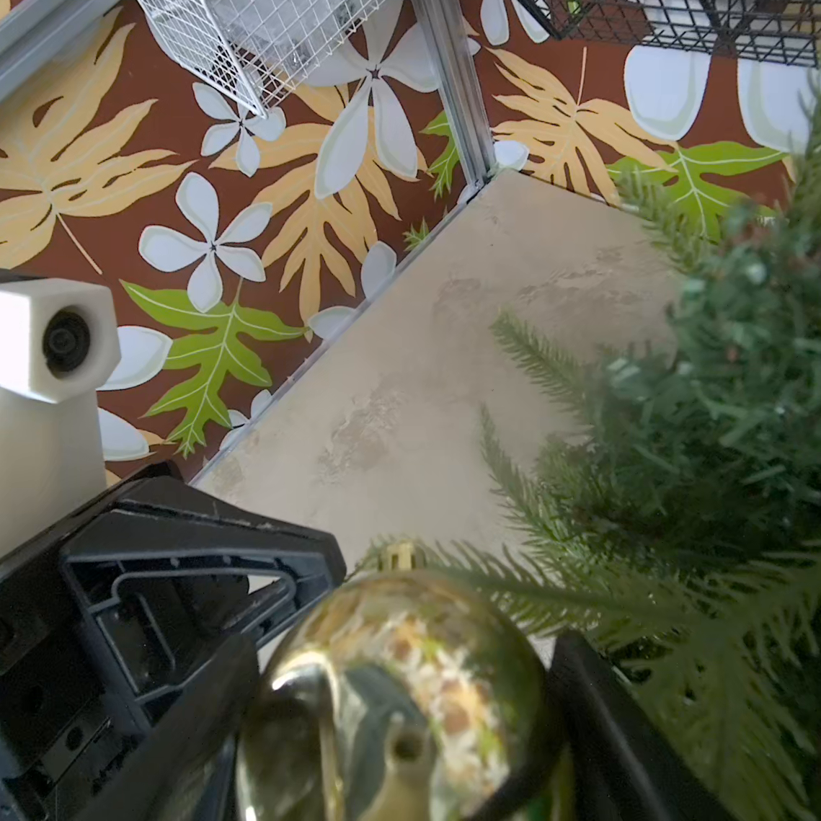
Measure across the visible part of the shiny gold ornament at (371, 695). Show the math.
Real span ≈ 4.4 cm
Opposite edges: (259, 695), (543, 695)
Span in the image = 543 − 259 = 284 px
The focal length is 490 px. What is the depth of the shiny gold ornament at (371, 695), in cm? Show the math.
Depth = focal length × real span / span in the image = 490 × 4.4 / 284 = 7.6 cm
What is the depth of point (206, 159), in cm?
50.7
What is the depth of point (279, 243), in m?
0.606
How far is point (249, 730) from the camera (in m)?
0.072
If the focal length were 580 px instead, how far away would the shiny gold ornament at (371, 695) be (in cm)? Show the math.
Depth = focal length × real span / span in the image = 580 × 4.4 / 284 = 9.0 cm
